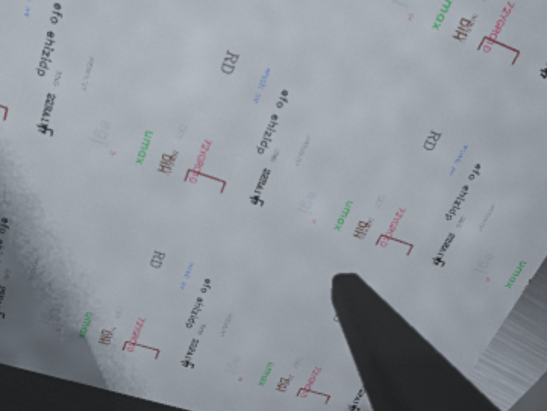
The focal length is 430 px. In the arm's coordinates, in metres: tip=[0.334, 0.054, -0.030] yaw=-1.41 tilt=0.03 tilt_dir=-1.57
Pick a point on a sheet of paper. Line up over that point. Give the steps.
Sheet of paper: at (190, 78)
Where the gripper would land: (162, 212)
Gap right in the picture ≈ 0.010 m
Gap up in the picture ≈ 0.043 m
Picture right, in the arm's axes = (cos(yaw), sin(yaw)) = (cos(-1.41), sin(-1.41)) = (0.160, -0.987)
Picture up, in the arm's axes = (-sin(yaw), cos(yaw)) = (0.987, 0.160)
Move = gap right × picture right + gap up × picture up = 0.010 × (0.160, -0.987) + 0.043 × (0.987, 0.160) = (0.044, -0.003) m
Goal = tip + move = (0.334, 0.054) + (0.044, -0.003) = (0.378, 0.051) m
Length of the move = √(0.044² + (-0.003)²) = 0.044 m
Already lined up (within 0.02 m)? 0.044 ≥ 0.02, so no
